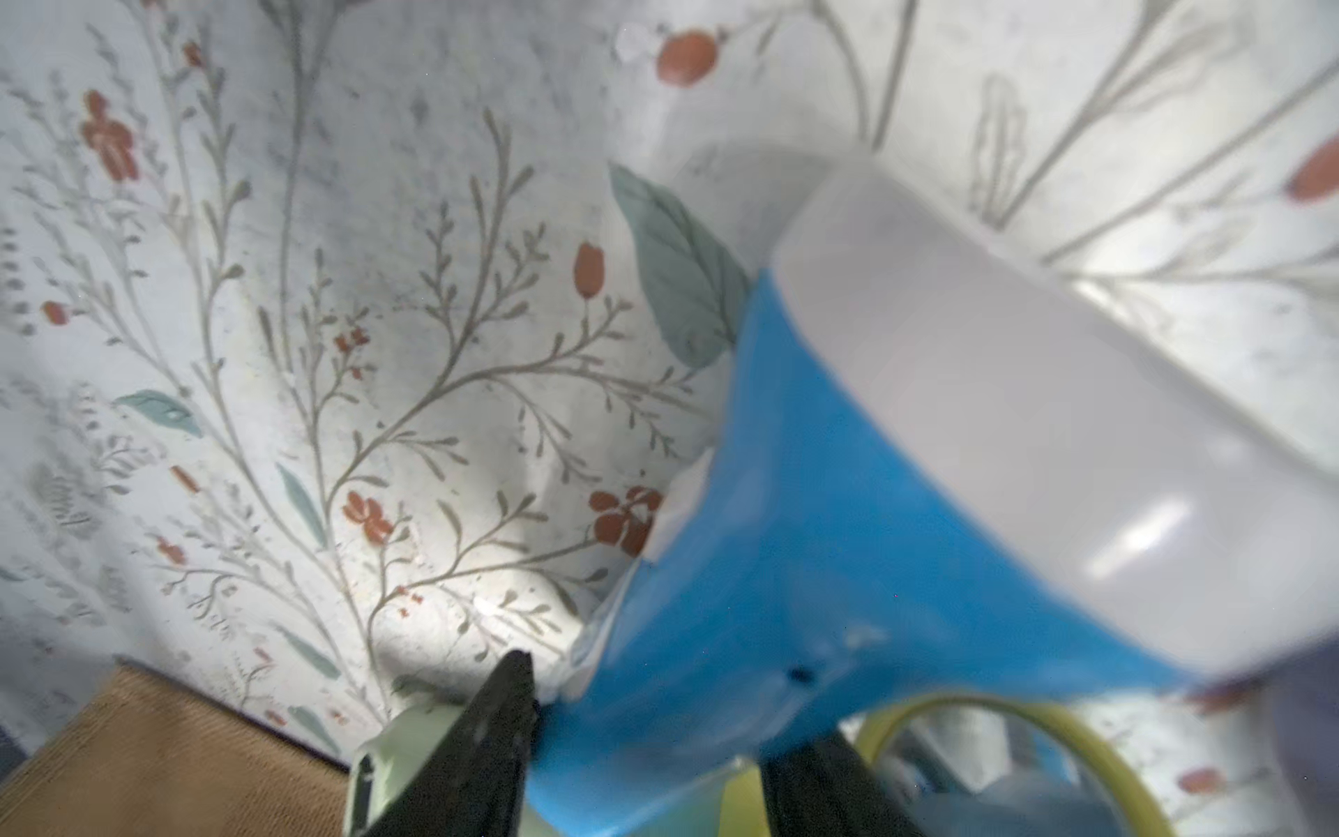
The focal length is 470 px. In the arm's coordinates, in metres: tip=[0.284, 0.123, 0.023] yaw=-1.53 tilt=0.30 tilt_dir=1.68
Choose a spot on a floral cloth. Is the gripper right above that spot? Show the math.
Floral cloth: at (388, 239)
Spot straight below the gripper: (673, 607)
Offset right in the image ≈ -0.057 m
Offset up in the image ≈ 0.074 m
Image right, in the arm's axes = (cos(yaw), sin(yaw)) = (cos(-1.53), sin(-1.53)) = (0.041, -0.999)
Image up, in the arm's axes = (-sin(yaw), cos(yaw)) = (0.999, 0.041)
Move = offset right · image right + offset up · image up = -0.057 · (0.041, -0.999) + 0.074 · (0.999, 0.041) = (0.072, 0.060) m
Goal = tip + move = (0.284, 0.123) + (0.072, 0.060) = (0.356, 0.183) m
Distance to move = √(0.072² + 0.060²) = 0.094 m
Lined up (within 0.02 m)? 0.094 ≥ 0.02, so no
